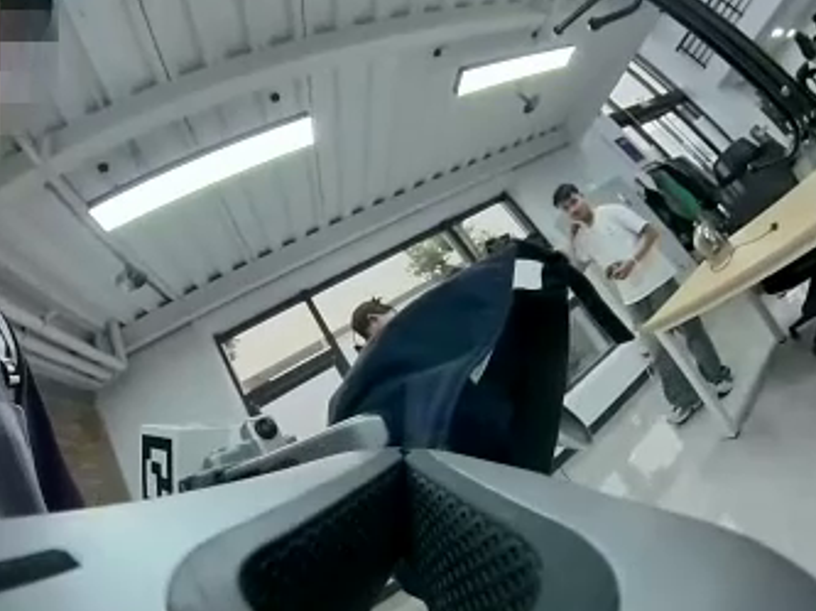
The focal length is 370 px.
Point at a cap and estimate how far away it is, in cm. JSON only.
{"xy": [454, 342], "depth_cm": 20.2}
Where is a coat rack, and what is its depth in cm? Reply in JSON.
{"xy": [724, 38], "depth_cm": 40.1}
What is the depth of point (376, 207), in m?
3.81
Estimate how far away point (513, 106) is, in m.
3.67
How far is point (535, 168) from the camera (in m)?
4.72
